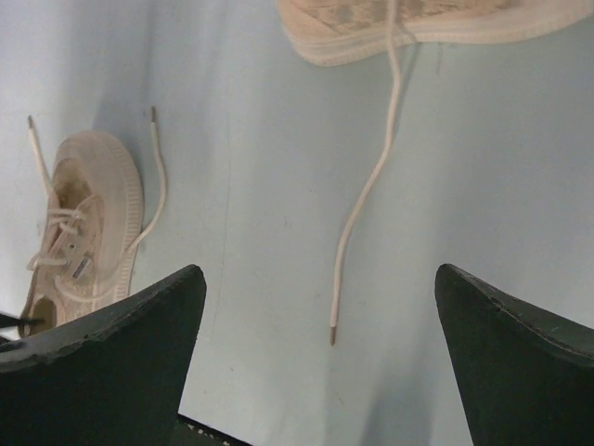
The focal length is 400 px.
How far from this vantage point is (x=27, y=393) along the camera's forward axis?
0.206 feet

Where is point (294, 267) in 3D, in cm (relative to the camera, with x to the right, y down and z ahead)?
(-0.2, 4.2, 38.2)

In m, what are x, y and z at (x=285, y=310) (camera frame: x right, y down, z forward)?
(-0.011, 0.085, 0.388)

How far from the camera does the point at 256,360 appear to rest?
40.3 centimetres

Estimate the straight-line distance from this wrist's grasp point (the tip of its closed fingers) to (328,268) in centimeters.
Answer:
22.1

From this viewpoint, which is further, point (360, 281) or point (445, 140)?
point (360, 281)

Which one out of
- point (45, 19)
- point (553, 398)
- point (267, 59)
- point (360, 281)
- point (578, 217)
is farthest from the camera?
point (45, 19)

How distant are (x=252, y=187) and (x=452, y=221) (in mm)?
190

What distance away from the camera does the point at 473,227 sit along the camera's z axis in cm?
31.3

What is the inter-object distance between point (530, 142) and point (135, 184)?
388mm

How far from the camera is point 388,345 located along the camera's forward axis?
0.346 meters

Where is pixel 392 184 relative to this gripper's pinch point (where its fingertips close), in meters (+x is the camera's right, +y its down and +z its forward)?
(0.074, -0.051, 0.191)

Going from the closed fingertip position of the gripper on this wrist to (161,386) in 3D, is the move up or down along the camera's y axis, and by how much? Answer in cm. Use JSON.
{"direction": "down", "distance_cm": 2.7}

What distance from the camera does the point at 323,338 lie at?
37.2cm

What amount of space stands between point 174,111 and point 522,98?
0.335m

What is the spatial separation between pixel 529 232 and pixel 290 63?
0.840 feet

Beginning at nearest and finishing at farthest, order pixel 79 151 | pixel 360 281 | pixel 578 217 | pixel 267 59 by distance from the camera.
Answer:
pixel 578 217, pixel 360 281, pixel 267 59, pixel 79 151

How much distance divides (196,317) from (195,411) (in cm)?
35.1

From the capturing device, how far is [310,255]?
37.4 centimetres

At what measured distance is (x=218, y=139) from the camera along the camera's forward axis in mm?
413

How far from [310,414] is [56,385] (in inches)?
13.84

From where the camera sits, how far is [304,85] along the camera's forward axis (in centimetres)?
37.1

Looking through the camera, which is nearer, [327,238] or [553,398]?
[553,398]

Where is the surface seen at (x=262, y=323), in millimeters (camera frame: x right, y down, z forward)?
(-34, 100, 399)

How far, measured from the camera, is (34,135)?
1.747 feet

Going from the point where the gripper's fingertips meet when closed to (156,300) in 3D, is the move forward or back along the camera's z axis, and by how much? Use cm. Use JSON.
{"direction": "back", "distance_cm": 3.9}

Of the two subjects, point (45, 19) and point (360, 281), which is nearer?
point (360, 281)
